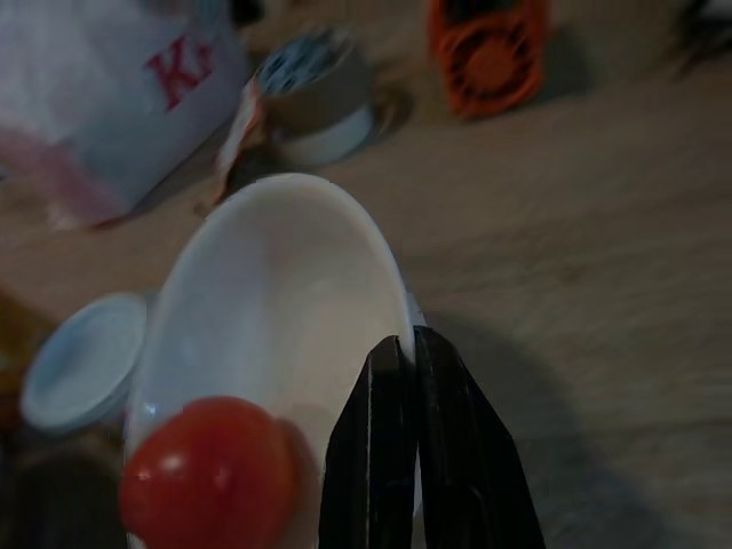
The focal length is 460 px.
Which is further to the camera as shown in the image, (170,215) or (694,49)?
(170,215)

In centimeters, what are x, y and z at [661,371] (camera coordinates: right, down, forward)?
(10.1, 3.5, 15.6)

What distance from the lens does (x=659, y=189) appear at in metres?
0.197

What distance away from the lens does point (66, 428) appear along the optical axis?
208mm

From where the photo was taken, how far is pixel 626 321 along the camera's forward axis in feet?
0.558

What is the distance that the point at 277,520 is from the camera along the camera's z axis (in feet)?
0.447

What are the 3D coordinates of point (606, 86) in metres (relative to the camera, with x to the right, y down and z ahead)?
(0.129, -0.098, 0.246)

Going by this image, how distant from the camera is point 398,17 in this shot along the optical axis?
38.0 cm

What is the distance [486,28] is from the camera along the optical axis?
23.5 centimetres

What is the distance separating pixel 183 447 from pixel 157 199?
0.249 m

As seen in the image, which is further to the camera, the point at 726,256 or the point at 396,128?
the point at 396,128

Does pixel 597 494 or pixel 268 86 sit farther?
pixel 268 86

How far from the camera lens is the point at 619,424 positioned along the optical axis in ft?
0.498

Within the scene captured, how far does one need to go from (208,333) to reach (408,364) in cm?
11.7

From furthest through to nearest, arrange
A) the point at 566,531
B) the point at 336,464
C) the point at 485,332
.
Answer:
the point at 485,332
the point at 566,531
the point at 336,464

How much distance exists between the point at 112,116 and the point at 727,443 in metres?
0.367

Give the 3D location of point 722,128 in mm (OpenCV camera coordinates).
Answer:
(158, -62, 203)

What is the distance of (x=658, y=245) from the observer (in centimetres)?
18.3

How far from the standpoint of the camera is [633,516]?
0.449 feet

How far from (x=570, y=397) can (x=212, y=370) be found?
135 mm

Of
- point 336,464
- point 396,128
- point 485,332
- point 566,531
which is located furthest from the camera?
point 396,128

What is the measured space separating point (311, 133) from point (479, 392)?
0.783 ft
